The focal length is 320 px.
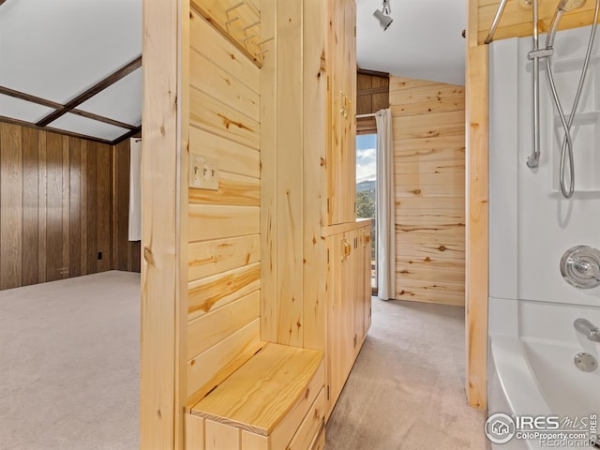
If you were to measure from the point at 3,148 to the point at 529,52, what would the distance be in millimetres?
5520

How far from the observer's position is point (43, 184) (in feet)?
14.9

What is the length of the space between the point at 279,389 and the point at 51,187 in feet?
16.8

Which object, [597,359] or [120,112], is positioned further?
[120,112]

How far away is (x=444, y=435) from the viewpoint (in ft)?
4.74

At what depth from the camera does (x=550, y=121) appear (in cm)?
149

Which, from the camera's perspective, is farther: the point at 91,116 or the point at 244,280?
the point at 91,116

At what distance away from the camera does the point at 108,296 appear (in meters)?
3.87

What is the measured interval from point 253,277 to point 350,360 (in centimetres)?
95

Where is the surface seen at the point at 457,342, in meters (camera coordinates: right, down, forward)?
(1.22, 0.91, 2.47)

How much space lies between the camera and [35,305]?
3.47 m

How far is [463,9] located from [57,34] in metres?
3.66

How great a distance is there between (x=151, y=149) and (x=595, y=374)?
6.19ft

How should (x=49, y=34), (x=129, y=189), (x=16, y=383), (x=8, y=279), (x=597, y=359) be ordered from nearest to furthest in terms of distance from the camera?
(x=597, y=359) < (x=16, y=383) < (x=49, y=34) < (x=8, y=279) < (x=129, y=189)

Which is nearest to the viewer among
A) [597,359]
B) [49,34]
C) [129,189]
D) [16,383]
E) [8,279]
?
[597,359]

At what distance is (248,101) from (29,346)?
2.52 m

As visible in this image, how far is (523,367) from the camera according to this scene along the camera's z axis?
1282 mm

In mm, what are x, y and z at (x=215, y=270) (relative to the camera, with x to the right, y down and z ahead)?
(-307, 165, 1155)

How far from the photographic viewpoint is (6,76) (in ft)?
11.4

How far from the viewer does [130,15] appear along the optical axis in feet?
10.0

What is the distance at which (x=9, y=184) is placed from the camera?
13.6ft

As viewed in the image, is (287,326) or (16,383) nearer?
(287,326)

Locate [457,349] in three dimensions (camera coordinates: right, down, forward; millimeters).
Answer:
(1157, 915, 2350)
